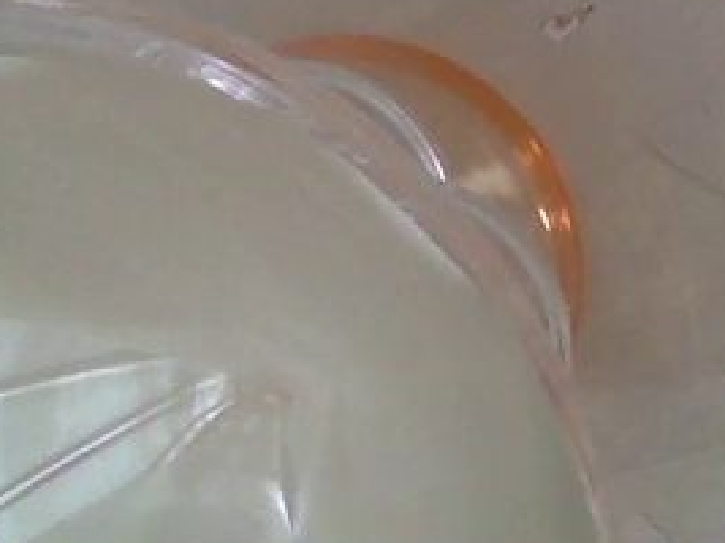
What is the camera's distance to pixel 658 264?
24.0 cm

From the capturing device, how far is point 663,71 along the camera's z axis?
0.760 ft

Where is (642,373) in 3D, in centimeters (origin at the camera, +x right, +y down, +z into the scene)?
(6.3, 2.3, 24.5)

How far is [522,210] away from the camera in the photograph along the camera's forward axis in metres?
0.24

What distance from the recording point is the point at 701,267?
0.24 meters

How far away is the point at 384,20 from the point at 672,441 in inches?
4.57

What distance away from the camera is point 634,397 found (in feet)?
0.81

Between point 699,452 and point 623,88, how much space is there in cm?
8.4

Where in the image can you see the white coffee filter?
(50, 308)

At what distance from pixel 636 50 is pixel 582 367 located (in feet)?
0.24

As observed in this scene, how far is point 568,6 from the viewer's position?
233 millimetres

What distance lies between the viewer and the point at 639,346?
0.24m

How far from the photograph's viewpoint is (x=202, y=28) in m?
0.24

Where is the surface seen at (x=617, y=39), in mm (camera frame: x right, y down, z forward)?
(57, -52, 232)
